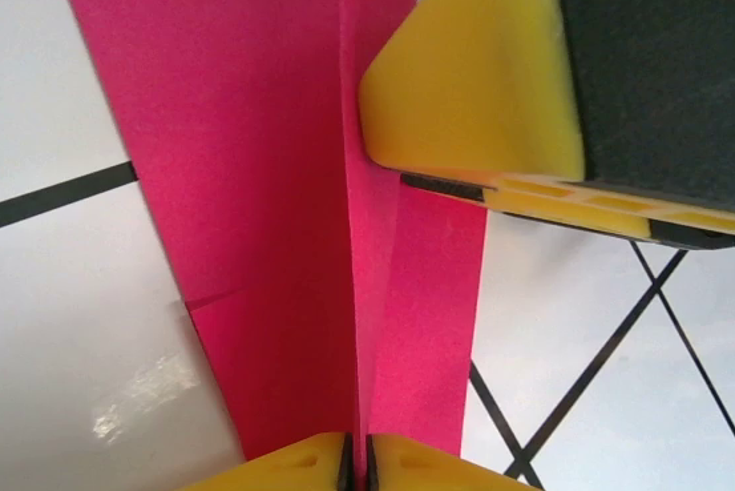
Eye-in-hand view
Would the pink paper sheet at (330,278) remain out ahead of the end effector after it moves 45 millimetres forward? Return JSON.
Answer:
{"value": false}
Tell me the sideways distance I'd have to cover to line up with the pink paper sheet at (330,278). (in mm) Return JSON. Positive means left.
Answer:
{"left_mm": 6}
